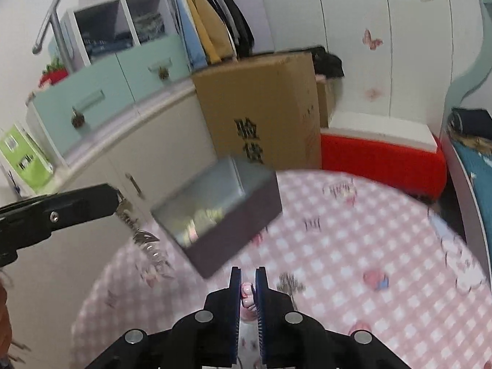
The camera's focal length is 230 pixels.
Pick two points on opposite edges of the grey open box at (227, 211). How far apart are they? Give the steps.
Actual span ~ 11.6 cm
Opposite edges: (196, 174), (251, 240)
Span in the image = sqrt((251 - 196)**2 + (240 - 174)**2) = 86 px
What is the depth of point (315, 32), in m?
0.959
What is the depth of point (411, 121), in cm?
104.3
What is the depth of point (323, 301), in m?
0.212
